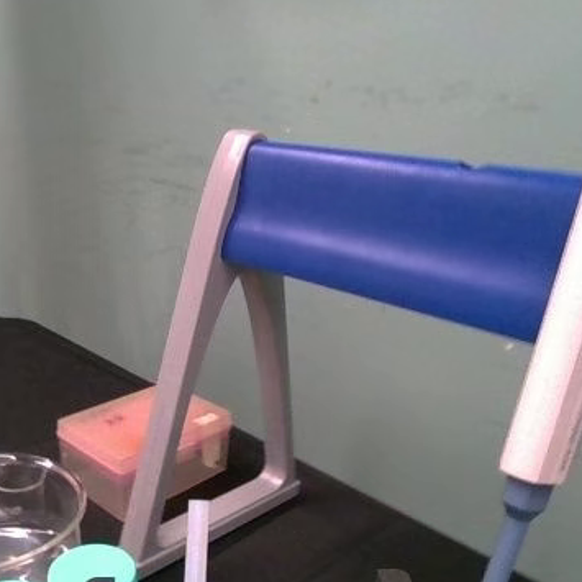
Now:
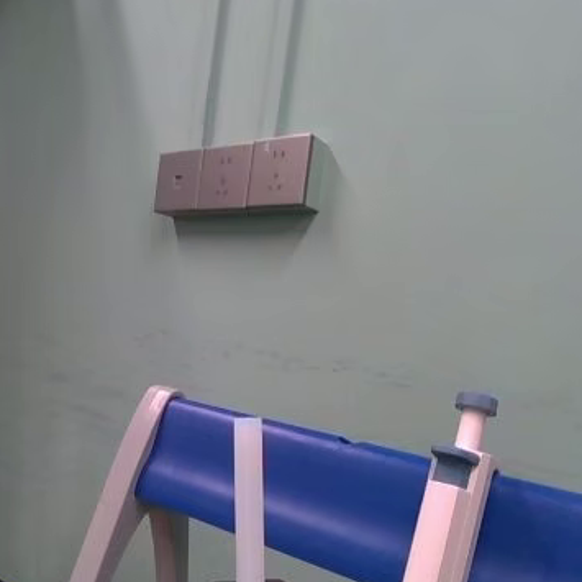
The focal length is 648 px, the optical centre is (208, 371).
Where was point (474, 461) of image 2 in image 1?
out of view
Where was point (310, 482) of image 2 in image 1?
[423, 221]
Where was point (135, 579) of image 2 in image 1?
[236, 349]
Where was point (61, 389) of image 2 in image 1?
[139, 162]
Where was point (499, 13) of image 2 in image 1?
out of view
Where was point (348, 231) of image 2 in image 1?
out of view
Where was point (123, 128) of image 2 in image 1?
out of view
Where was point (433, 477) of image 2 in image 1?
out of view
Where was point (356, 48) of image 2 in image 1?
out of view
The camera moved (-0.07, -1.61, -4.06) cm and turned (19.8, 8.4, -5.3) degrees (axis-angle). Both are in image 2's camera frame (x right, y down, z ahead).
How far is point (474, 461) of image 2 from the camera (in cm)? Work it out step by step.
In image 1: out of view, so can't triangulate
Depth ≈ 27.4 cm
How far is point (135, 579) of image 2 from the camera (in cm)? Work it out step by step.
In image 1: (236, 349)
Lens distortion: small
With the camera's turn undone = (236, 349) rotated by (-19.8, -8.4, 5.3) degrees = (130, 579)
Disparity in x = 130 − 135 = -5 px, too small to triangulate
Depth ≈ 99.4 cm
